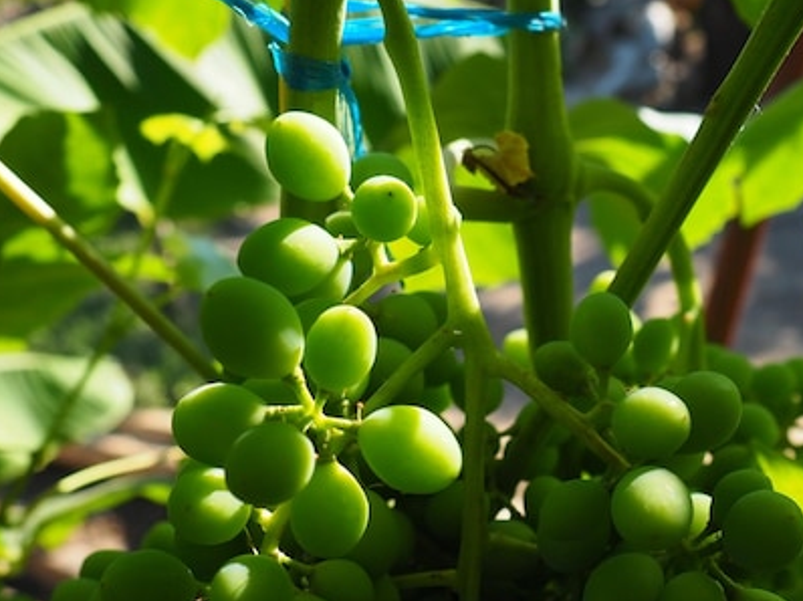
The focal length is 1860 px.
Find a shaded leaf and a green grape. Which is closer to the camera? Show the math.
Shaded leaf: at (29, 400), depth ≈ 56.9 cm
Green grape: at (251, 327), depth ≈ 27.7 cm
Comparison: 27.7 < 56.9
Closer to the camera: green grape
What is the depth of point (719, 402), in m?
0.298
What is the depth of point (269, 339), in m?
0.278
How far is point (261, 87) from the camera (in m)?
0.576
